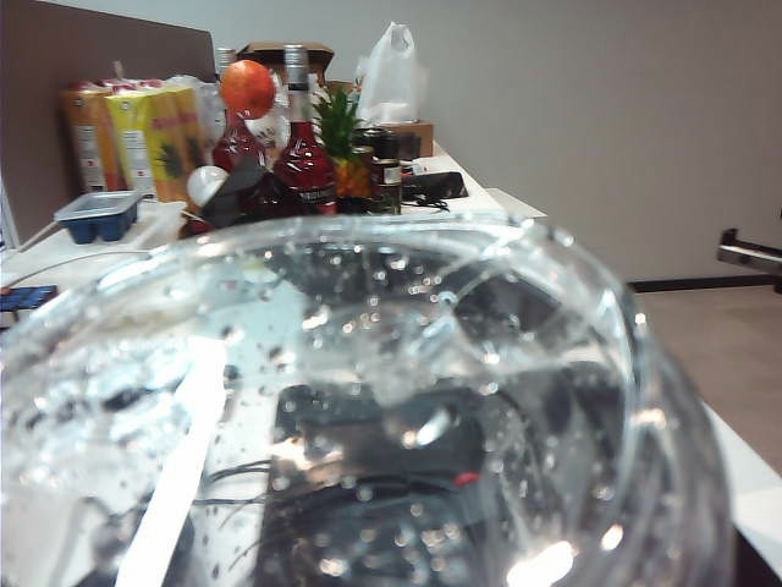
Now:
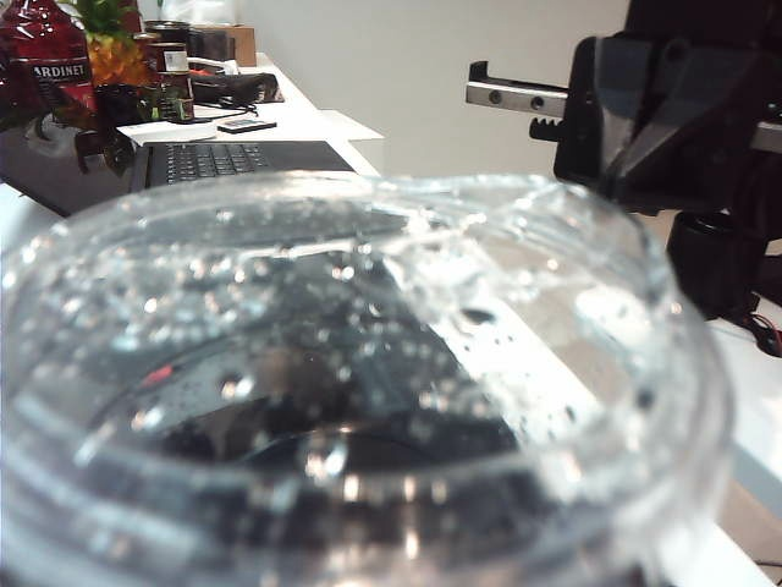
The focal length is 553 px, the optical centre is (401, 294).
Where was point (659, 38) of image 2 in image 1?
moved
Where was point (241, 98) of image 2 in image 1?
[433, 195]
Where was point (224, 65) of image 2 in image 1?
[413, 163]
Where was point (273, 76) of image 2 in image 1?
[458, 174]
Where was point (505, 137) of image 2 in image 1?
[666, 205]
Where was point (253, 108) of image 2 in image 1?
[445, 205]
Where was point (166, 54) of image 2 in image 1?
[386, 170]
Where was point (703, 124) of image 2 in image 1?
out of view
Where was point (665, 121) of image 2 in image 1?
out of view
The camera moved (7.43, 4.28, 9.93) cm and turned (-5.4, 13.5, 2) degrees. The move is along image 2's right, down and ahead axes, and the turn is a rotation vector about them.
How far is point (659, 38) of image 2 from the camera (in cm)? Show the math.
Same point in image 1: it moved, so can't triangulate
Depth ≈ 22.0 cm
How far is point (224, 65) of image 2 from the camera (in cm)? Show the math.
Same point in image 1: (413, 163)
Lens distortion: small
Corrected for the turn = (413, 163) rotated by (5.4, -13.5, -2) degrees = (273, 104)
Parallax in x = 273 - 224 = 49 px
Pixels from centre = 273 - 401 = -128 px
Depth = (focal length * move right - pixels from centre * move ahead) / parallax = (553 * 7.43 - (-128) * 9.93) / 49 = (4108.79 - (-1271.04)) / 49 = 5379.83 / 49 = 109.8 cm
